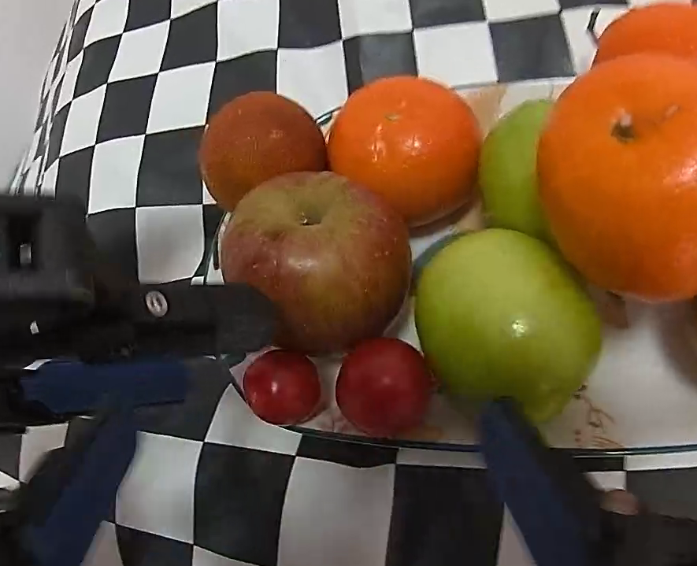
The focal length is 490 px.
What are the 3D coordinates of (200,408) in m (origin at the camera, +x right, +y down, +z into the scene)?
(-0.060, 0.053, 0.190)

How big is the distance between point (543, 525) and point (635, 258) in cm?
6.0

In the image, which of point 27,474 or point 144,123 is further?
point 144,123

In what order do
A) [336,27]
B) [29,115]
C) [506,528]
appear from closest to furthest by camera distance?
[506,528], [336,27], [29,115]

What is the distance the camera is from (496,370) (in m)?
0.126

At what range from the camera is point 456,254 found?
138mm

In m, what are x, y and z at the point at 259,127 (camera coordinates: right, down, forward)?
(-0.034, -0.061, 0.180)

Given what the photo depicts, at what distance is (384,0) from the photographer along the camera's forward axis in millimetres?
224

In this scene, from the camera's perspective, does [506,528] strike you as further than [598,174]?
Yes

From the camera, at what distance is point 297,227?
14.9 cm

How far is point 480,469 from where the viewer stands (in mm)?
146

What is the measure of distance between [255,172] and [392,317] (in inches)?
3.00

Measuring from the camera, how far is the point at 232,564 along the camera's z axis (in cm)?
15.9

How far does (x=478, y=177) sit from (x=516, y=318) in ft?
0.236

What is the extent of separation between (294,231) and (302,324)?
0.029 meters

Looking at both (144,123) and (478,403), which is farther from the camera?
(144,123)

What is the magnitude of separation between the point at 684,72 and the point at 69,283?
0.134 meters

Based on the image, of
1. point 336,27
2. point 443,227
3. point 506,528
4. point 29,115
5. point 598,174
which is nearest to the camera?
point 598,174

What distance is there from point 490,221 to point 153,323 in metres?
0.117

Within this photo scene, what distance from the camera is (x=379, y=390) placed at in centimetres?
14.2

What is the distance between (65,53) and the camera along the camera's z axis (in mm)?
322

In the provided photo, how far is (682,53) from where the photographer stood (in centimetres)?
11.5

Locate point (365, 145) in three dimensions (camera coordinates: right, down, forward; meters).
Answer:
(0.007, -0.051, 0.176)
